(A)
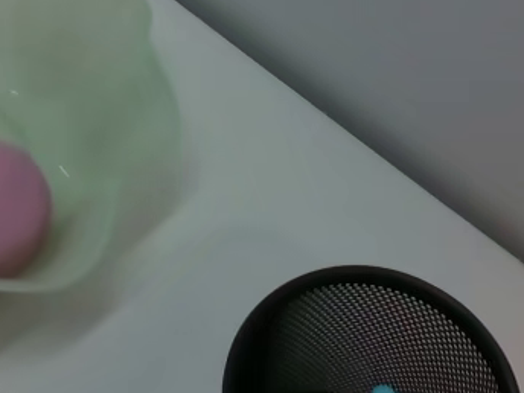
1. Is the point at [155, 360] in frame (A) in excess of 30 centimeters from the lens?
yep
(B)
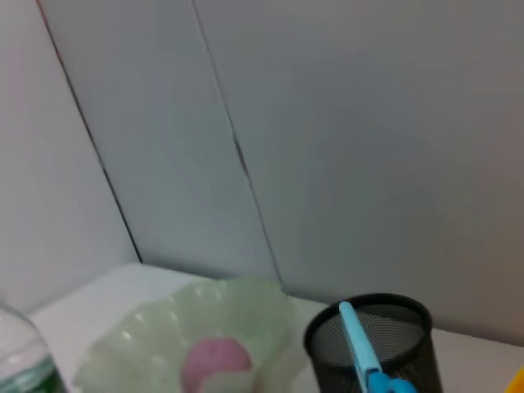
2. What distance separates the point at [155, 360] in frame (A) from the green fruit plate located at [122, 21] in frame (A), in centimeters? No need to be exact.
14
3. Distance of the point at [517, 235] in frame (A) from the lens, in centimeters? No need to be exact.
40
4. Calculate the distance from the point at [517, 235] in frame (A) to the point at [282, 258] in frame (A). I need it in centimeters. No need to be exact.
10
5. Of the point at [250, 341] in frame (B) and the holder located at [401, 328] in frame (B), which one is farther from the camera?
point at [250, 341] in frame (B)
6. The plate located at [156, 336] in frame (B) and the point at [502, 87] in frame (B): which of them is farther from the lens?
plate located at [156, 336] in frame (B)
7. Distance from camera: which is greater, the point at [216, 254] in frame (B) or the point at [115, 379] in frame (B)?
point at [216, 254] in frame (B)
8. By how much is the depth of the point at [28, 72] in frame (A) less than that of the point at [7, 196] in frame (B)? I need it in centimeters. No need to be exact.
37
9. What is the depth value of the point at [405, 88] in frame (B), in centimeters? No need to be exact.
40
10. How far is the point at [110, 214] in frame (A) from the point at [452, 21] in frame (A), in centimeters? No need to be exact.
15
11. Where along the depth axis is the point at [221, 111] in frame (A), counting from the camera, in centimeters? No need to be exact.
43
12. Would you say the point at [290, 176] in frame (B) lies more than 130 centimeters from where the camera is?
nope
